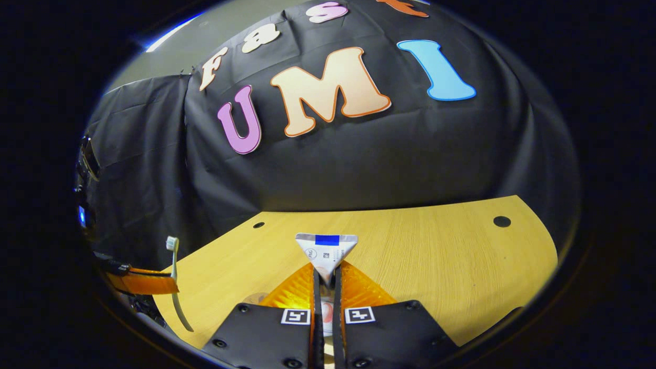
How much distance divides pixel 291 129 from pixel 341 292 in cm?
57.5

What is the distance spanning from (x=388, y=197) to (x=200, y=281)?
0.654 m

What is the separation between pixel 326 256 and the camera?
0.387ft

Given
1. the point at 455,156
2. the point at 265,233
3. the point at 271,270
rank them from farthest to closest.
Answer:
the point at 265,233
the point at 455,156
the point at 271,270

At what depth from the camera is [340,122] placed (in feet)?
1.621

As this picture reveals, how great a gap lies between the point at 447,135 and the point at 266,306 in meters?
0.545

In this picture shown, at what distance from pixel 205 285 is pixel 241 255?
17.4cm

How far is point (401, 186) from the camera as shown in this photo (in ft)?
1.597

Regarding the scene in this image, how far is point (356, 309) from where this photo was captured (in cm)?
6.0

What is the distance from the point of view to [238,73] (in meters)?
0.537

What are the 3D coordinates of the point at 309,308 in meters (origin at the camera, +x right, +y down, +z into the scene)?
(-0.010, 0.075, 0.067)

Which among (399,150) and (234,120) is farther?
(234,120)

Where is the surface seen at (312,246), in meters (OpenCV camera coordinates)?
(-0.012, 0.055, 0.125)

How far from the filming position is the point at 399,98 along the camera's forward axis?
40.3cm

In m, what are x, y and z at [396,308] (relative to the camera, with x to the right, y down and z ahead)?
(0.034, 0.068, 0.056)

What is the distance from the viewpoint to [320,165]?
1.864 ft

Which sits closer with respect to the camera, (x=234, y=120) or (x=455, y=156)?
(x=455, y=156)

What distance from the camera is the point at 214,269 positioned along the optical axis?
1.170ft

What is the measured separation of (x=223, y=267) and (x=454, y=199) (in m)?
0.740

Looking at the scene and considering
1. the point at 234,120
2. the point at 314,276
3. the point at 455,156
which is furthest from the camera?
the point at 234,120

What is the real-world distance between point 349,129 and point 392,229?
0.348 meters

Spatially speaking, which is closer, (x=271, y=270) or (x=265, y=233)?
(x=271, y=270)

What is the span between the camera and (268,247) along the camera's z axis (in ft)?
1.480
